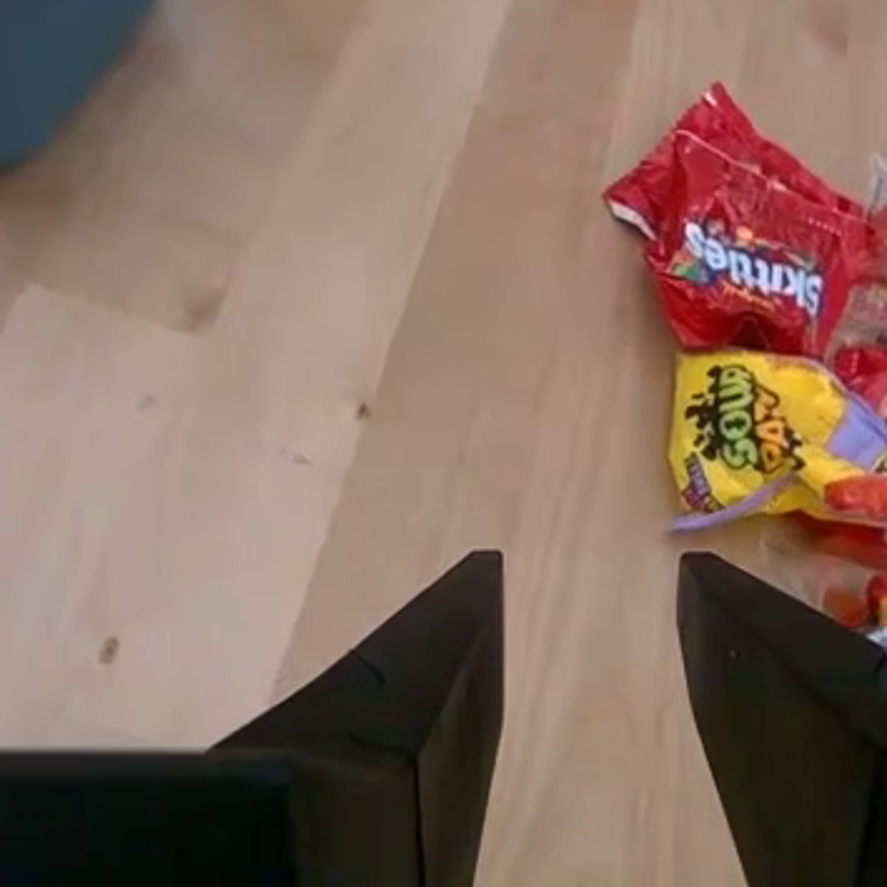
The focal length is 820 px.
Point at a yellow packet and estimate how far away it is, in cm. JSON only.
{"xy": [780, 439], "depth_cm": 22.7}
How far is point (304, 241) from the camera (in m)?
0.24
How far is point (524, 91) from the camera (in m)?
0.28
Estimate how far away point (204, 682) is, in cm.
18.5
